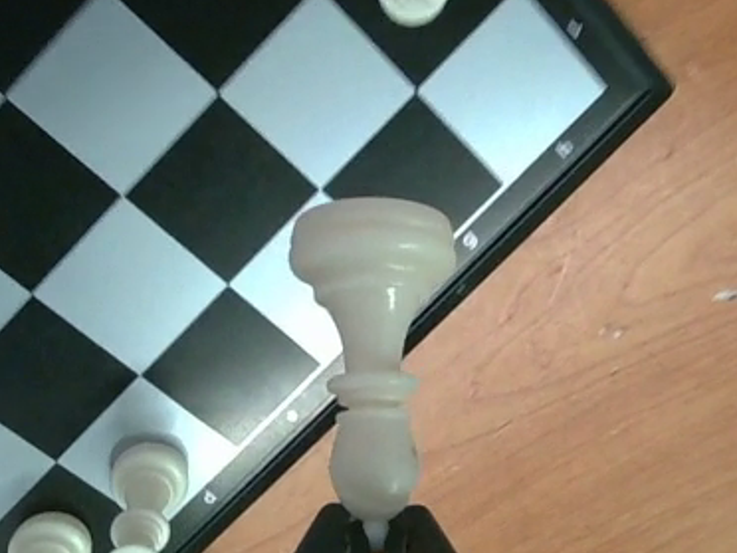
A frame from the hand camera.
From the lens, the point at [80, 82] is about 0.164 metres away.
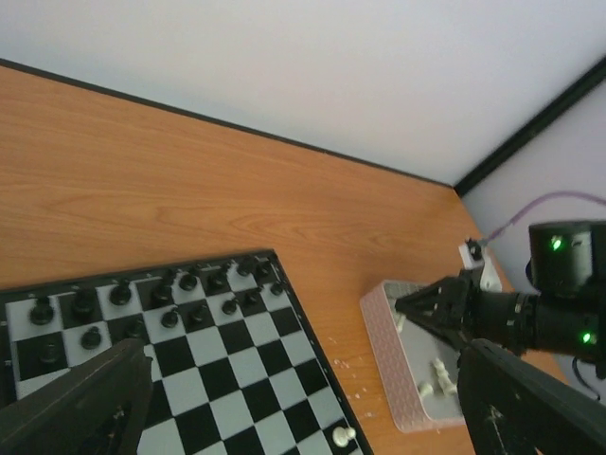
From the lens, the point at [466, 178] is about 0.924 metres away.
